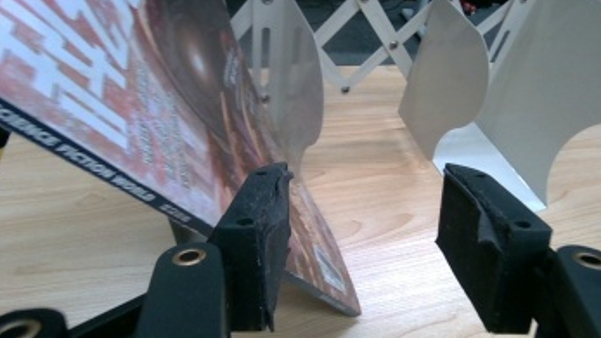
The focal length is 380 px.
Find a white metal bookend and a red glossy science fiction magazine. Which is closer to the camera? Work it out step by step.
White metal bookend: pixel (572, 59), depth ≈ 32.0 cm
Red glossy science fiction magazine: pixel (103, 63), depth ≈ 12.3 cm
Compare the depths: 12.3 < 32.0
Answer: red glossy science fiction magazine
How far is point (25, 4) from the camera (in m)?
0.102
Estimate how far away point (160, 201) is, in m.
0.116
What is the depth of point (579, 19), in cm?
30.8
